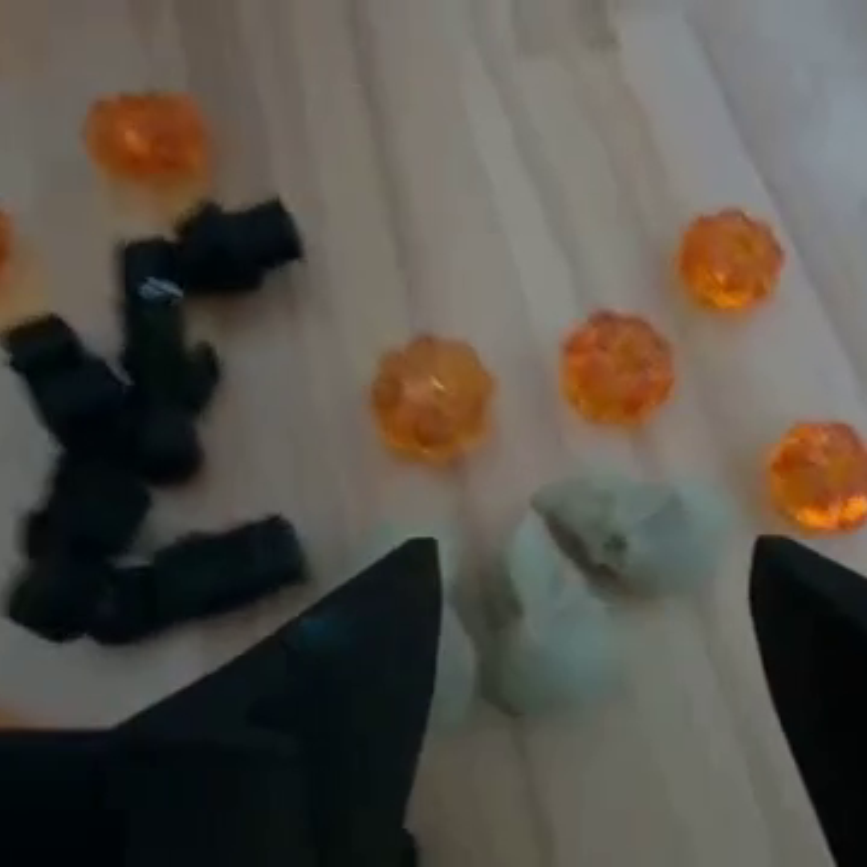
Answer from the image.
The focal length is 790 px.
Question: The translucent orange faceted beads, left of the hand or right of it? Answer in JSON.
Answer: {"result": "left"}

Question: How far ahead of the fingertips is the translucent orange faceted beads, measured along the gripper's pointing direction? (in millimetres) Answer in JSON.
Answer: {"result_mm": 43}

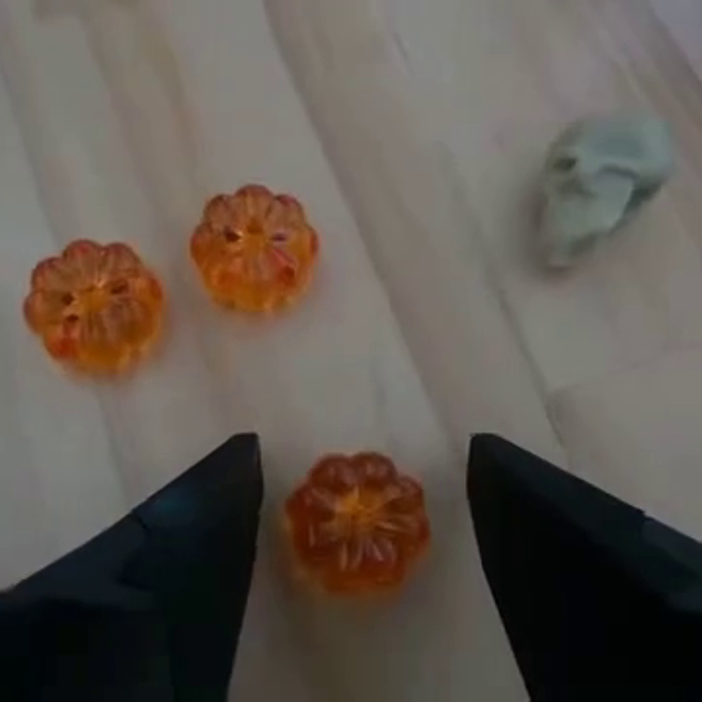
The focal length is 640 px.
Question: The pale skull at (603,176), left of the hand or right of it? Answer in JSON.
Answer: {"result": "right"}

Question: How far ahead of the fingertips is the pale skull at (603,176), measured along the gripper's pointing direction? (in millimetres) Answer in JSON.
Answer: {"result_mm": 26}

